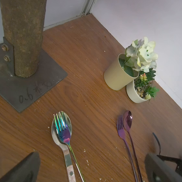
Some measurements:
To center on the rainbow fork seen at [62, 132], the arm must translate left.
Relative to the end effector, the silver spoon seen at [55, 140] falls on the left.
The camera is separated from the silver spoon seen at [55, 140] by 21.8 centimetres.
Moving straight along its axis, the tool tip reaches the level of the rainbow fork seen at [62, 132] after 10.3 centimetres.
